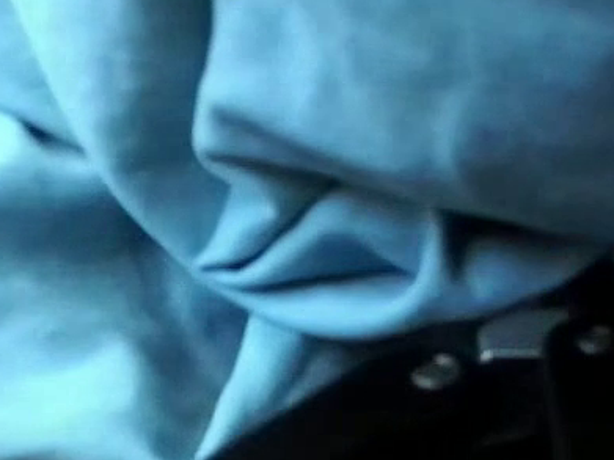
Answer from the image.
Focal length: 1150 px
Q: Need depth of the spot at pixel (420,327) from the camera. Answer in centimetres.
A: 12.4 centimetres
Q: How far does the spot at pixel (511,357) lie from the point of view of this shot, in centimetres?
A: 12.2 centimetres
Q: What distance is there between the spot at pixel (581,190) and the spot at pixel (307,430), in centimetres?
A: 3.5 centimetres
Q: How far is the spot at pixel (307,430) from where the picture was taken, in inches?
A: 4.4 inches
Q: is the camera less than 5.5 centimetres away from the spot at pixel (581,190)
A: no
